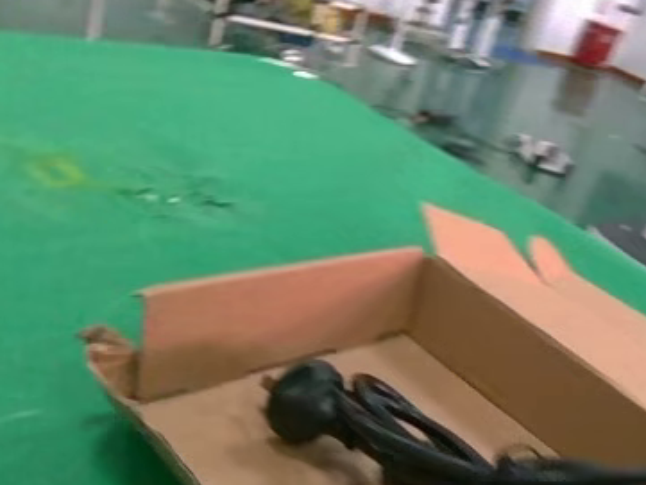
[request] Estimate the camera's range to the spot at pixel (274, 31).
a: 4.71 m b: 6.80 m c: 2.26 m d: 3.26 m
[reply] a
[request] the depth at the spot at pixel (451, 58)?
a: 18.31 m b: 3.41 m c: 5.97 m d: 10.46 m
[reply] c
[request] In this photo, does the spot at pixel (467, 299) lie less than 0.2 m from the point the shot was taken from?
a: Yes b: No
[reply] b
[request] Can you see whether the spot at pixel (25, 437) or the spot at pixel (566, 95) is farther from the camera?
a: the spot at pixel (25, 437) b: the spot at pixel (566, 95)
[reply] b
[request] Quick one: depth of the spot at pixel (534, 238)?
a: 0.29 m b: 0.57 m c: 0.15 m
[reply] b
[request] Depth estimate for the spot at pixel (616, 226), please.
a: 0.87 m b: 2.39 m c: 1.44 m d: 0.53 m
[reply] b
[request] What is the Euclidean distance between the spot at pixel (25, 437) and the spot at pixel (451, 58)?
a: 6.04 m b: 8.63 m c: 4.23 m
[reply] a
[request] Report the point-to-point distance between the spot at pixel (274, 31) and the spot at pixel (616, 226).
a: 6.38 m b: 1.38 m c: 2.97 m
[reply] c
